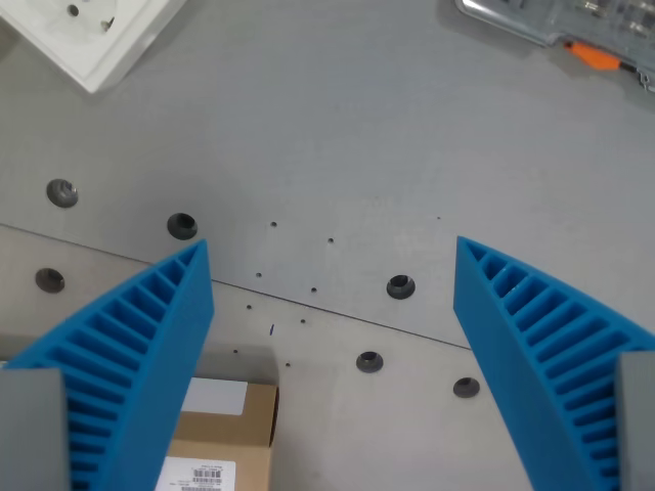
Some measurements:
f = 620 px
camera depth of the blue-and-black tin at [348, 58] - not in frame
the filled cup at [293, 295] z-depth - no filled cup visible
closest between the surface at [556, 15] and the surface at [372, 172] - the surface at [556, 15]
